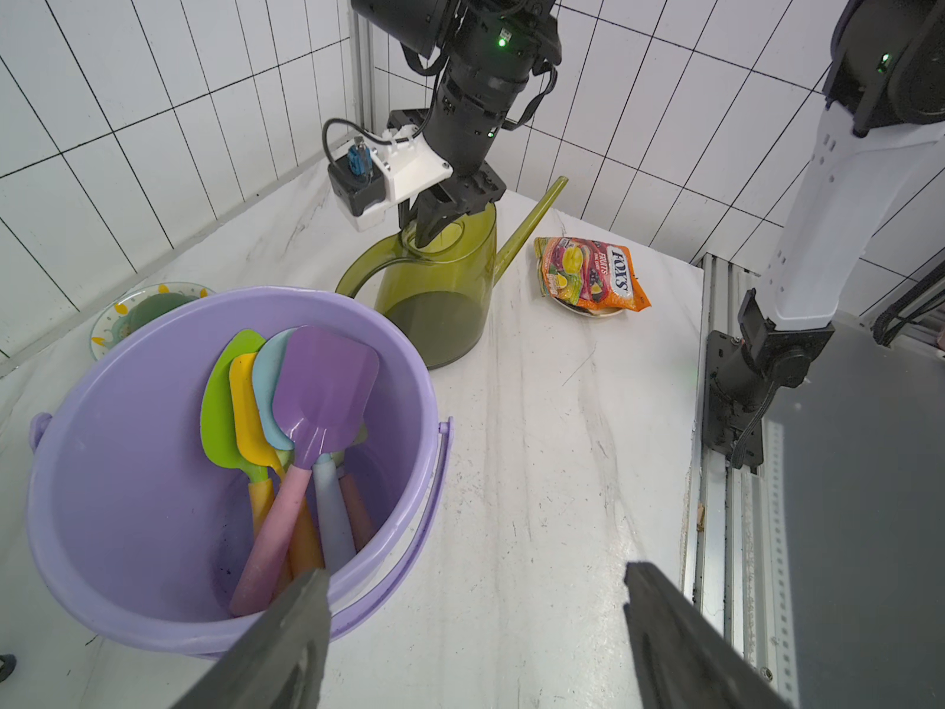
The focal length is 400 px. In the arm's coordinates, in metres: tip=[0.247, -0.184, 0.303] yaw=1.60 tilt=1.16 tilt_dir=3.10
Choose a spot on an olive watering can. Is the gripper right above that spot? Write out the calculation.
Olive watering can: pixel (410, 301)
Going straight down, the gripper lands at: (414, 666)
Offset right in the picture ≈ -0.026 m
Offset up in the picture ≈ 0.262 m
Picture right, in the arm's axes = (cos(yaw), sin(yaw)) = (cos(1.60), sin(1.60)) = (-0.029, 1.000)
Picture up, in the arm's axes = (-sin(yaw), cos(yaw)) = (-1.000, -0.029)
Move = offset right × picture right + offset up × picture up = -0.026 × (-0.029, 1.000) + 0.262 × (-1.000, -0.029) = (-0.261, -0.034) m
Target = tip + move = (0.247, -0.184) + (-0.261, -0.034) = (-0.014, -0.218) m
Distance to move = √((-0.261)² + (-0.034)²) = 0.263 m
Lined up (within 0.02 m)? 0.263 ≥ 0.02, so no
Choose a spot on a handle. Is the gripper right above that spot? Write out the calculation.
Handle: pixel (335, 533)
Going straight down, the gripper lands at: (414, 666)
Offset right in the picture ≈ -0.066 m
Offset up in the picture ≈ 0.071 m
Picture right, in the arm's axes = (cos(yaw), sin(yaw)) = (cos(1.60), sin(1.60)) = (-0.029, 1.000)
Picture up, in the arm's axes = (-sin(yaw), cos(yaw)) = (-1.000, -0.029)
Move = offset right × picture right + offset up × picture up = -0.066 × (-0.029, 1.000) + 0.071 × (-1.000, -0.029) = (-0.069, -0.068) m
Target = tip + move = (0.247, -0.184) + (-0.069, -0.068) = (0.178, -0.252) m
Distance to move = √((-0.069)² + (-0.068)²) = 0.097 m
Lined up (within 0.02 m)? 0.097 ≥ 0.02, so no
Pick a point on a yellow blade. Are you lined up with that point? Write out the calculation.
Yellow blade: pixel (253, 444)
Going straight down, the gripper lands at: (414, 666)
Offset right in the picture ≈ -0.131 m
Offset up in the picture ≈ 0.118 m
Picture right, in the arm's axes = (cos(yaw), sin(yaw)) = (cos(1.60), sin(1.60)) = (-0.029, 1.000)
Picture up, in the arm's axes = (-sin(yaw), cos(yaw)) = (-1.000, -0.029)
Move = offset right × picture right + offset up × picture up = -0.131 × (-0.029, 1.000) + 0.118 × (-1.000, -0.029) = (-0.114, -0.134) m
Target = tip + move = (0.247, -0.184) + (-0.114, -0.134) = (0.133, -0.318) m
Distance to move = √((-0.114)² + (-0.134)²) = 0.176 m
Lined up (within 0.02 m)? 0.176 ≥ 0.02, so no
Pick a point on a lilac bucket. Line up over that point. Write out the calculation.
Lilac bucket: pixel (139, 518)
Going straight down, the gripper lands at: (414, 666)
Offset right in the picture ≈ -0.174 m
Offset up in the picture ≈ 0.060 m
Picture right, in the arm's axes = (cos(yaw), sin(yaw)) = (cos(1.60), sin(1.60)) = (-0.029, 1.000)
Picture up, in the arm's axes = (-sin(yaw), cos(yaw)) = (-1.000, -0.029)
Move = offset right × picture right + offset up × picture up = -0.174 × (-0.029, 1.000) + 0.060 × (-1.000, -0.029) = (-0.055, -0.176) m
Target = tip + move = (0.247, -0.184) + (-0.055, -0.176) = (0.192, -0.360) m
Distance to move = √((-0.055)² + (-0.176)²) = 0.184 m
Lined up to begin with (within 0.02 m)? 0.184 ≥ 0.02, so no
